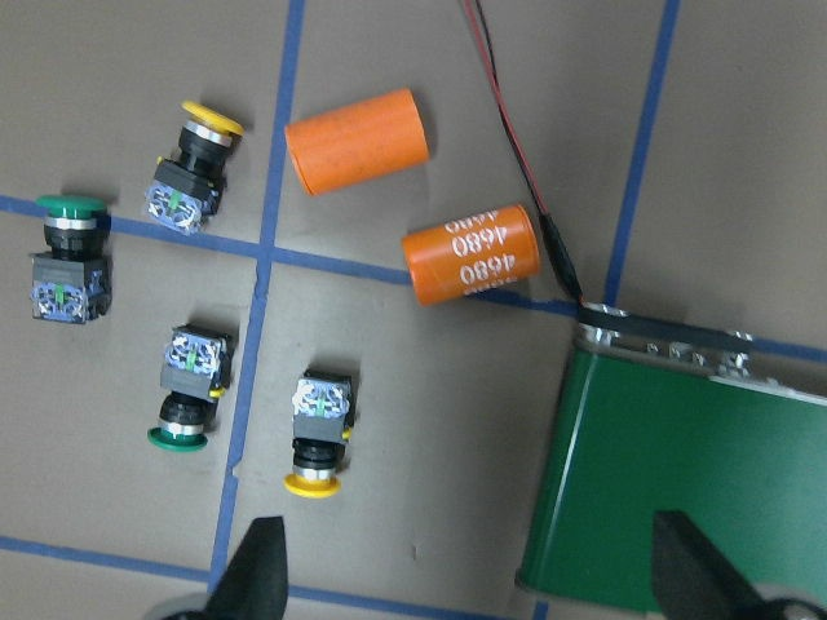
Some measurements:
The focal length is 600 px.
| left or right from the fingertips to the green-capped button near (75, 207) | left |
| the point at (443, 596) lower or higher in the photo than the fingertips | lower |
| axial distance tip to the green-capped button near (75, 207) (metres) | 0.218 |
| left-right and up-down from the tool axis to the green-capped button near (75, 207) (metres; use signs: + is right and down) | [-0.224, -0.098] |
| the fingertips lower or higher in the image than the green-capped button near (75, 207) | lower |
